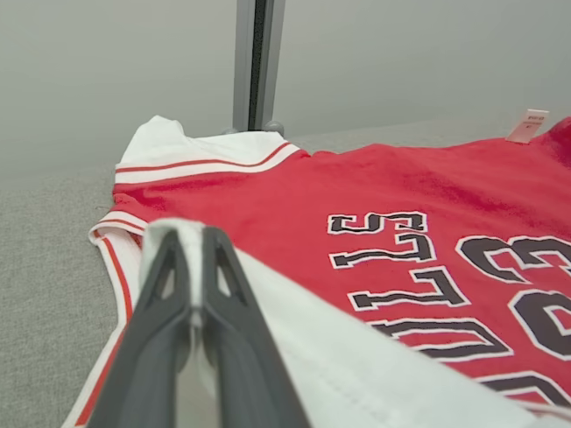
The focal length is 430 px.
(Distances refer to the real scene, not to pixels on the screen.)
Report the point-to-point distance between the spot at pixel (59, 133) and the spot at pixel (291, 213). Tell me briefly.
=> About 46.2 cm, straight-line.
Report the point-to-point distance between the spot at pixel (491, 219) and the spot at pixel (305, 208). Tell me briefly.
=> About 12.2 cm, straight-line.
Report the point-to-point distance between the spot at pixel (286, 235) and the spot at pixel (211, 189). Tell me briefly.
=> About 7.3 cm, straight-line.
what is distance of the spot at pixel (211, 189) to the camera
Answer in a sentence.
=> The camera is 31.8 cm from the spot at pixel (211, 189).
